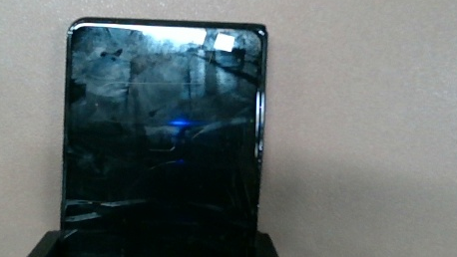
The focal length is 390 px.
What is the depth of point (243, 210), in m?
0.14
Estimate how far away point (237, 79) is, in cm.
13.9
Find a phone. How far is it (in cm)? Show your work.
Position in the image: (167, 94)
Opposite edges: (64, 181), (258, 187)
Size in the image = √((258 - 64)² + (187 - 181)²) = 194 px
True size ≈ 7.1 cm
Depth = focal length · true size / size in the image = 390 · 7.1 / 194 = 14.3 cm
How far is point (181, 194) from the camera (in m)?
0.14
